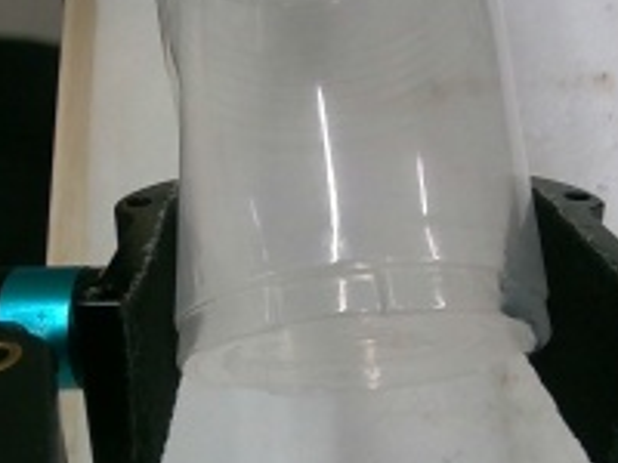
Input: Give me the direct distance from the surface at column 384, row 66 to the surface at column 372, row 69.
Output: Approx. 0.2 cm
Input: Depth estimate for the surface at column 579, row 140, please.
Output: Approx. 26.7 cm
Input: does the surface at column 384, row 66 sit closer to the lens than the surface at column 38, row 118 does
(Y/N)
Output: Y
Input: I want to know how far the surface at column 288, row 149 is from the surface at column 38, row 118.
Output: Approx. 38.7 cm
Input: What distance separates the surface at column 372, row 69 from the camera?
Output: Approx. 8.5 cm
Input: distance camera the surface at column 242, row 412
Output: Approx. 22.5 cm
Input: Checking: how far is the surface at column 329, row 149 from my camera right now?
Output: Approx. 8.2 cm
